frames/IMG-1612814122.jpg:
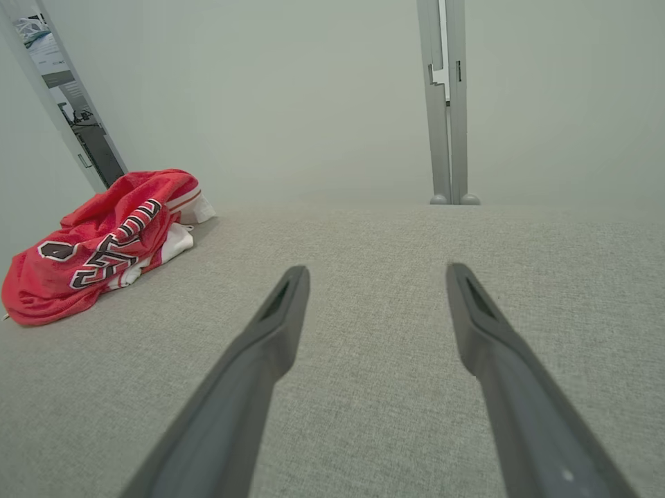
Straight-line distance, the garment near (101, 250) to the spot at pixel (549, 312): 42.8cm.
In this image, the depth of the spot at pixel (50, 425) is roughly 26.8cm.
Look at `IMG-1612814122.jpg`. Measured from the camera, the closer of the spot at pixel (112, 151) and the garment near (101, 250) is the garment near (101, 250).
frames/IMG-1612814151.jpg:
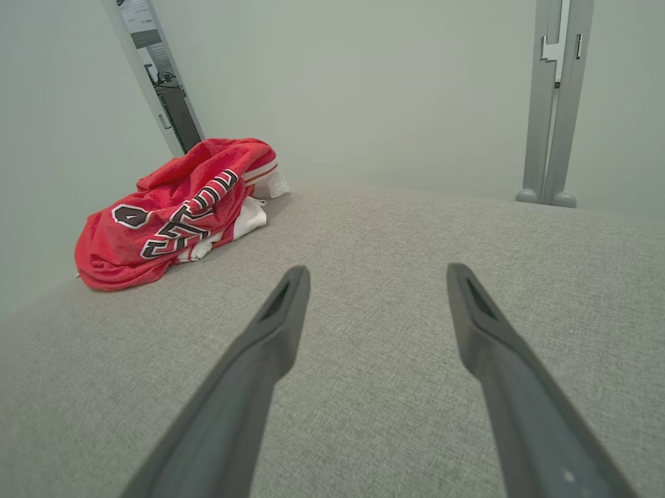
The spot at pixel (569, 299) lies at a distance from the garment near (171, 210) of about 36.1cm.
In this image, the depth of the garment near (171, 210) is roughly 36.0cm.
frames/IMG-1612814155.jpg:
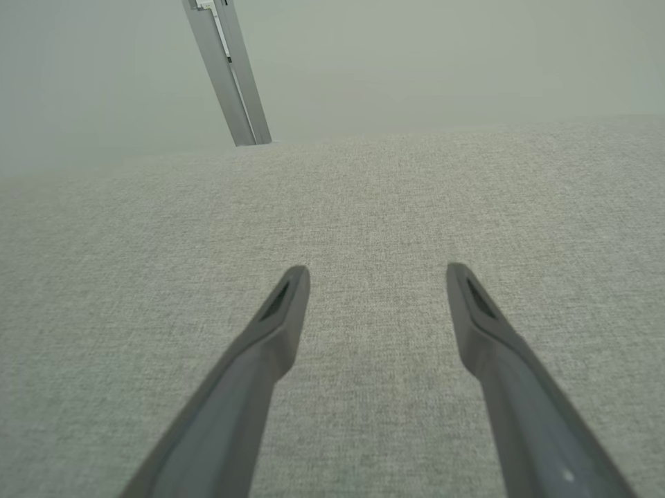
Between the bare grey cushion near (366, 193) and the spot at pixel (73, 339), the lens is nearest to the spot at pixel (73, 339).
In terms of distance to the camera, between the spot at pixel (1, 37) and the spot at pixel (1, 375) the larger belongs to the spot at pixel (1, 37).
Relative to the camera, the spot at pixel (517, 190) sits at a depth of 20.8cm.
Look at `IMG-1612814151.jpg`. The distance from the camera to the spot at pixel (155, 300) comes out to 34.0cm.
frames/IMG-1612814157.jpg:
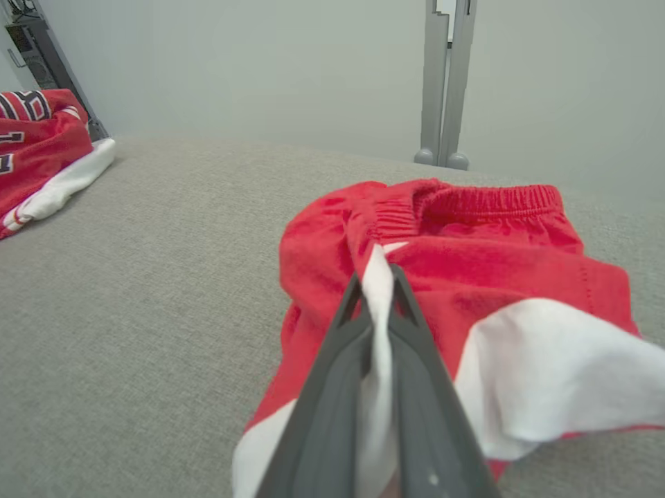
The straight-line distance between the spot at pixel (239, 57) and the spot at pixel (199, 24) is 10.2cm.
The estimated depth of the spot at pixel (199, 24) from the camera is 71.2cm.
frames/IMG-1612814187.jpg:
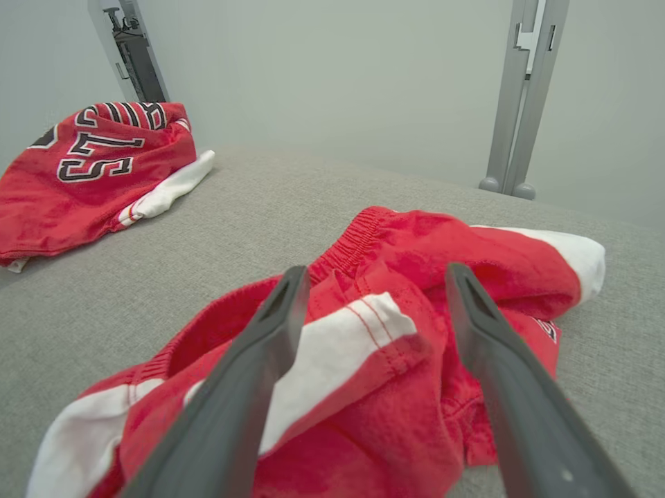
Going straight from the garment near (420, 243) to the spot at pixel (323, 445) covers 10.5cm.
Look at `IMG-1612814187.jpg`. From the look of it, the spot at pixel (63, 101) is 73.3cm from the camera.
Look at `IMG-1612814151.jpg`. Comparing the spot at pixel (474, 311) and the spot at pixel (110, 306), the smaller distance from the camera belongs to the spot at pixel (474, 311).
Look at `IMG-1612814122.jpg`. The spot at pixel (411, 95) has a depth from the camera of 65.0cm.
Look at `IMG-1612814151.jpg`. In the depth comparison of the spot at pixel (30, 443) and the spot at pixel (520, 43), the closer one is the spot at pixel (30, 443).
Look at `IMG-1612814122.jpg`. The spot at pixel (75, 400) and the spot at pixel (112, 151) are 107.5cm apart.
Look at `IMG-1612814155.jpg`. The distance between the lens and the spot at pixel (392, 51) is 54.8cm.
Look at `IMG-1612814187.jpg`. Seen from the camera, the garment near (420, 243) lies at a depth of 18.0cm.
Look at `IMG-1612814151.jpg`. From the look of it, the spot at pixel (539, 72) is 51.8cm from the camera.
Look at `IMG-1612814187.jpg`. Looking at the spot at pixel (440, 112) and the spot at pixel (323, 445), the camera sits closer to the spot at pixel (323, 445).
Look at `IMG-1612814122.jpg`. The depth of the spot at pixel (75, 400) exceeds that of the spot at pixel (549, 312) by 5.6cm.
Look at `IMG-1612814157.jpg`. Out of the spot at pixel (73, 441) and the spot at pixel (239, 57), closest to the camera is the spot at pixel (73, 441).
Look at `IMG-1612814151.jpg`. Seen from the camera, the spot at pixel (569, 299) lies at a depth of 21.7cm.
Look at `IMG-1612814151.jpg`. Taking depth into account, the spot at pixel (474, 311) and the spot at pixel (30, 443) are 32.5cm apart.
